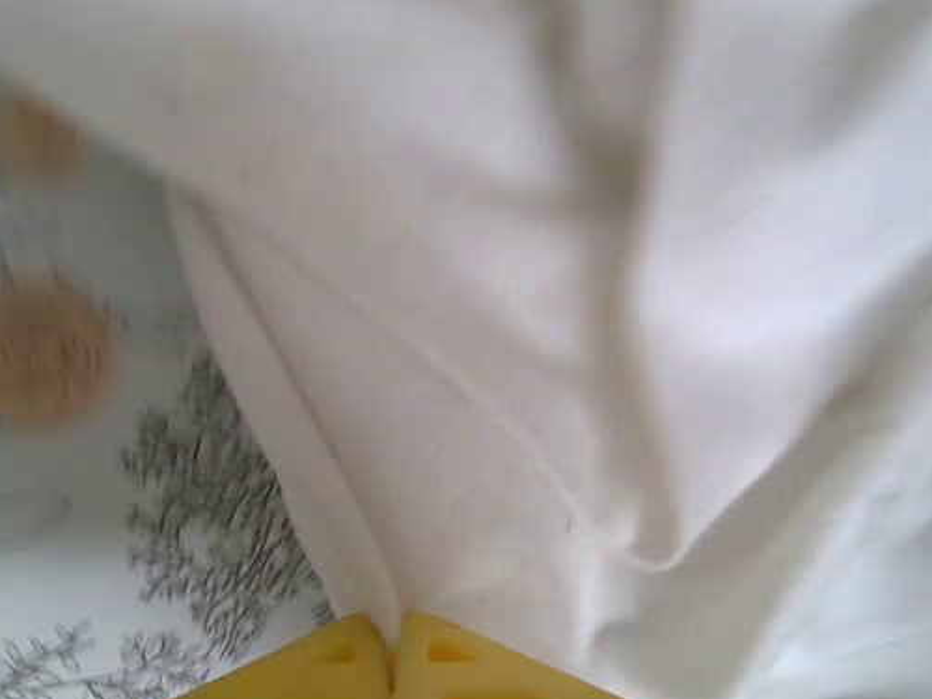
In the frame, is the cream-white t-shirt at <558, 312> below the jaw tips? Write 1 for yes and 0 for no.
0.
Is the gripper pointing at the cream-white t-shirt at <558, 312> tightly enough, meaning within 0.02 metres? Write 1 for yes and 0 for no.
0
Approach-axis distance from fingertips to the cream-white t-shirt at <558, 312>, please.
0.069 metres.
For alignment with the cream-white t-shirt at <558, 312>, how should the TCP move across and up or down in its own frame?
Right: 0.034 metres and up: 0.021 metres.
